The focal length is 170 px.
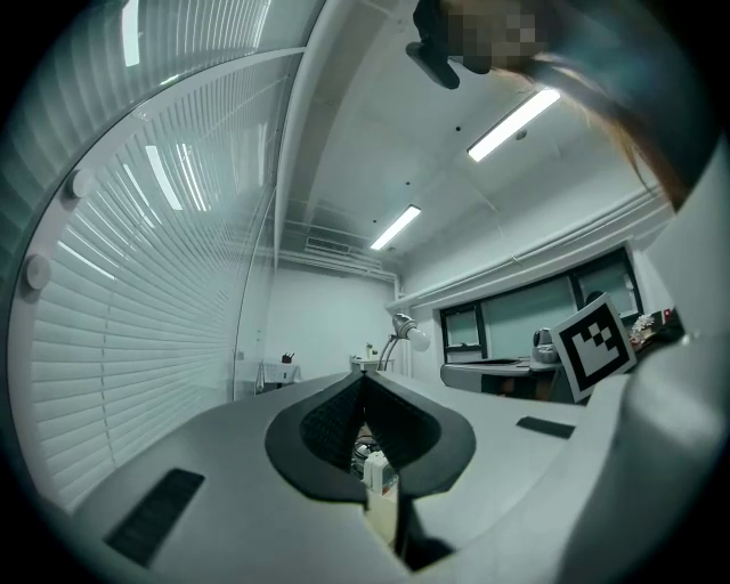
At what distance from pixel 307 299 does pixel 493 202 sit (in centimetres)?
406.7

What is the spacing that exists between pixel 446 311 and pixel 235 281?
150.18 inches

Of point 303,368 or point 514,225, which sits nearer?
point 514,225

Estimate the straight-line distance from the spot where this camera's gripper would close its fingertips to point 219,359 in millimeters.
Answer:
929

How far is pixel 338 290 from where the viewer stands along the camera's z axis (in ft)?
12.887

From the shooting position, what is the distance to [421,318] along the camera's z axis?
3860 mm

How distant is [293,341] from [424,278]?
3.095m

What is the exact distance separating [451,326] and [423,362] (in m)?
0.995

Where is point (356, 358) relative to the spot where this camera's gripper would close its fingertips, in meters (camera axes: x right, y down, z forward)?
(-0.152, 1.464, 3.448)

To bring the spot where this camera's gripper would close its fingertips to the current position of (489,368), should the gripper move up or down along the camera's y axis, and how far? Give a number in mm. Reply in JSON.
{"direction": "down", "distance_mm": 26}

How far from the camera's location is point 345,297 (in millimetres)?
3963

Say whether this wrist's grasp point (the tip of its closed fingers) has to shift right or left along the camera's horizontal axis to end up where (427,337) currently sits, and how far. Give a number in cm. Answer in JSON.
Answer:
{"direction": "right", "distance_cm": 14.2}

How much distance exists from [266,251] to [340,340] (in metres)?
2.519

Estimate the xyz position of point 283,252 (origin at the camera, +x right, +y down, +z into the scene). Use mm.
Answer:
(-1559, -705, 3164)

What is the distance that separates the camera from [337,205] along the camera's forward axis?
2911mm

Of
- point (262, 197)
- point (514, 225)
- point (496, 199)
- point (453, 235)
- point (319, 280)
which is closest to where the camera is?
point (262, 197)

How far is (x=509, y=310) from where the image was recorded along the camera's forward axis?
8.082 feet

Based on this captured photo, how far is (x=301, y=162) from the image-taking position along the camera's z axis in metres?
2.075

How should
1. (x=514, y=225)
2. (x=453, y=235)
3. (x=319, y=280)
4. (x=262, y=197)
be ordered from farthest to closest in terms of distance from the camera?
1. (x=319, y=280)
2. (x=453, y=235)
3. (x=514, y=225)
4. (x=262, y=197)

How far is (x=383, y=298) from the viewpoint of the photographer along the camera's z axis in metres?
4.434

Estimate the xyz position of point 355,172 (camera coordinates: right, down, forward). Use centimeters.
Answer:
(-11.6, -172.8, 228.5)

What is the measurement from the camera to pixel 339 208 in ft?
9.740

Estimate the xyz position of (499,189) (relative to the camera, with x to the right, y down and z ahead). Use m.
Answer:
(2.335, -1.700, 2.268)

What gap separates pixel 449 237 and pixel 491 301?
4.950ft

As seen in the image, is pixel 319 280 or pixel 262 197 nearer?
pixel 262 197

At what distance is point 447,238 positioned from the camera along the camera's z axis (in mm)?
3326
